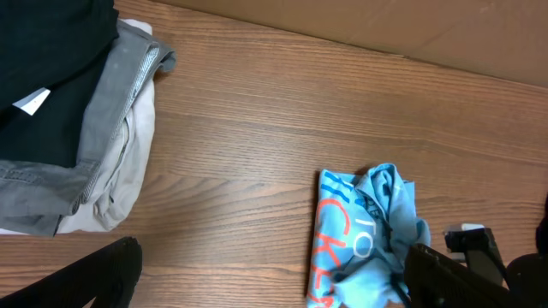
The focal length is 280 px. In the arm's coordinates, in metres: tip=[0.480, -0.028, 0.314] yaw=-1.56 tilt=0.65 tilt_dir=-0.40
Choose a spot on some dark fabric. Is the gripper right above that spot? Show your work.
Dark fabric: at (57, 32)
Spot straight below the gripper: (207, 205)
Gap right in the image ≈ -0.146 m
Gap up in the image ≈ 0.159 m
Image right, in the arm's axes = (cos(yaw), sin(yaw)) = (cos(-1.56), sin(-1.56)) = (0.011, -1.000)
Image up, in the arm's axes = (-sin(yaw), cos(yaw)) = (1.000, 0.011)
Move = gap right × image right + gap up × image up = -0.146 × (0.011, -1.000) + 0.159 × (1.000, 0.011) = (0.157, 0.148) m
New position = tip + move = (0.480, -0.028) + (0.157, 0.148) = (0.637, 0.120) m
Distance to move = √(0.157² + 0.148²) = 0.216 m
Lined up (within 0.02 m)? 0.216 ≥ 0.02, so no
